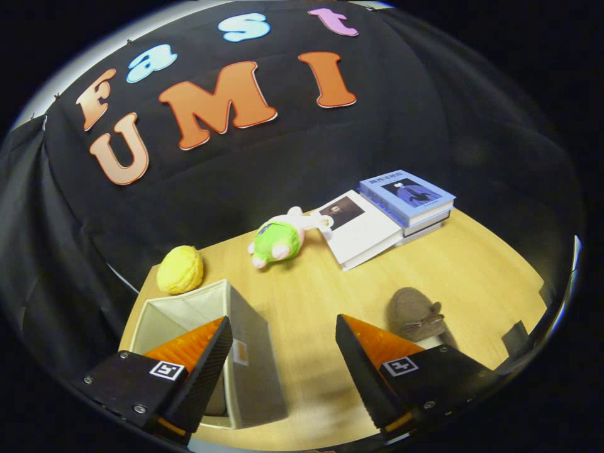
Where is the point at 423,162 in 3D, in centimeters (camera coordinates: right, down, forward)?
(57.0, -34.4, 79.4)

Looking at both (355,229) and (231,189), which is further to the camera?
(231,189)

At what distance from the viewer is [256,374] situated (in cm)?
19.6

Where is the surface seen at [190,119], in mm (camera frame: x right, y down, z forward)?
(-363, -428, 536)

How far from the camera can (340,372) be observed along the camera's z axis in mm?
241

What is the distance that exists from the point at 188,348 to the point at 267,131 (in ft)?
2.326

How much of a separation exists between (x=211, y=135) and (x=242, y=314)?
63.8cm

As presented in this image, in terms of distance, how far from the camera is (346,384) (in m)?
0.217

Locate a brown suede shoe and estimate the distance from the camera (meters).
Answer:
[414, 311], 0.251 meters

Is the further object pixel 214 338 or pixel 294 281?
pixel 294 281

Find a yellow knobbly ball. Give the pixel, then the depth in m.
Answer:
[180, 268], 0.477 m

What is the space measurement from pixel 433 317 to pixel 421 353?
21.5cm

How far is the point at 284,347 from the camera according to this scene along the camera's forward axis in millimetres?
309

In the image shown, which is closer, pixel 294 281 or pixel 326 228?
pixel 294 281

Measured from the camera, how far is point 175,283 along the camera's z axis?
46.0 cm

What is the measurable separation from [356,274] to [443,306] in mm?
213

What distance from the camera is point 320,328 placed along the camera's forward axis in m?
0.334

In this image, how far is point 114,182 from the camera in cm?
56.1

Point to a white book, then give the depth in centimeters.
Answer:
[362, 233], 48.1 centimeters

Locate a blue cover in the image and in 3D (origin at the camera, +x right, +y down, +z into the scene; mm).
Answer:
(409,198), at (272, -83, 469)

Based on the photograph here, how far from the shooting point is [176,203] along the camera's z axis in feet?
2.243

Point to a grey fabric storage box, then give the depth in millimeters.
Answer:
[251, 352], 224 millimeters

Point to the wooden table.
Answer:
(478, 277)
